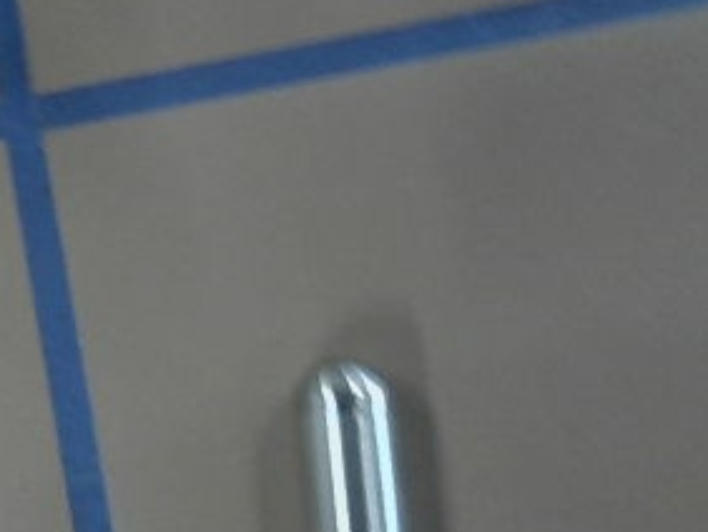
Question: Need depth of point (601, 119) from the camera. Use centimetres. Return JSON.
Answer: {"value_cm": 30.6}

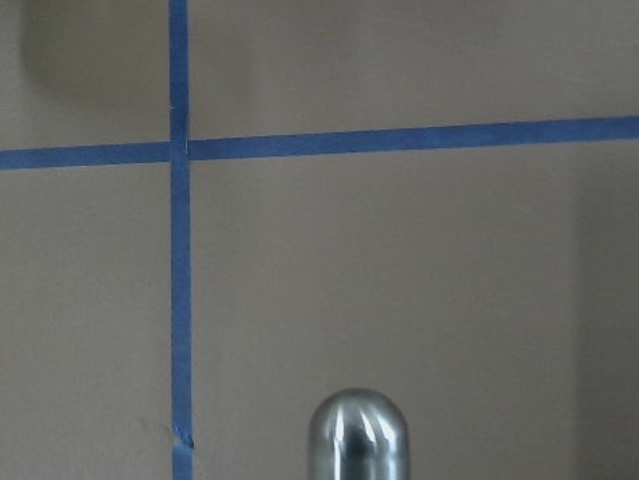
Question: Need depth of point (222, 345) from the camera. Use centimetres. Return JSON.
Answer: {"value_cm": 29.1}

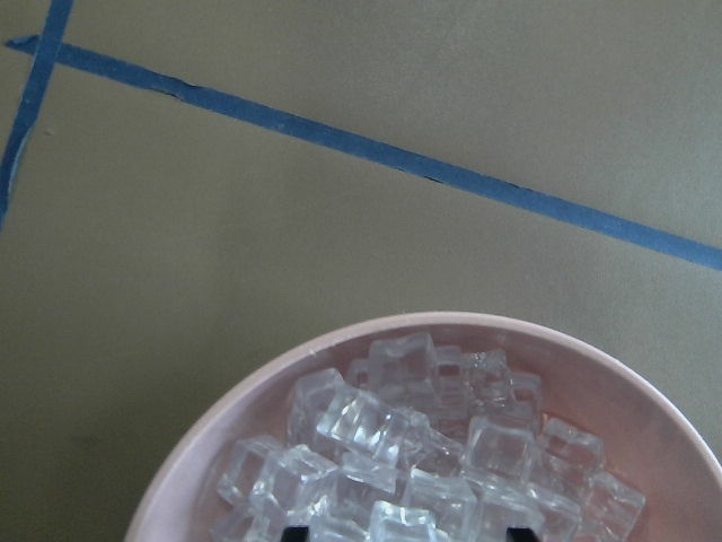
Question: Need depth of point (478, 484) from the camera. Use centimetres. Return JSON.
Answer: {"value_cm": 19.8}

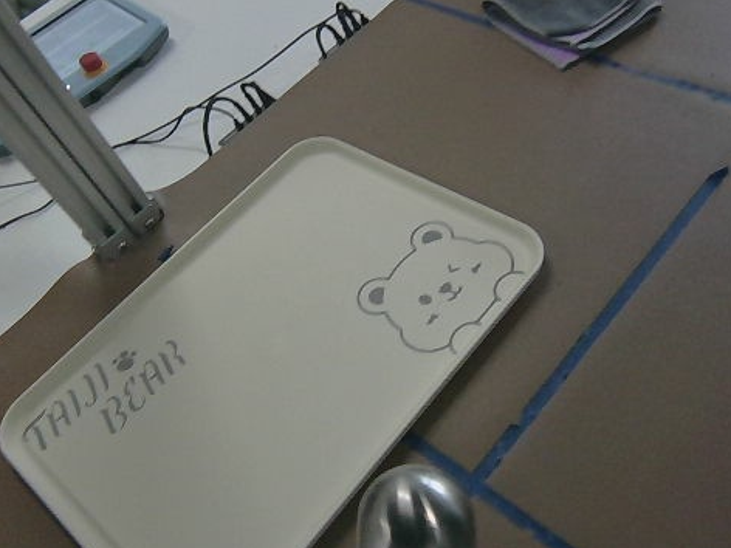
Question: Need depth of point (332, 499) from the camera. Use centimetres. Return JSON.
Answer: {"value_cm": 46.2}

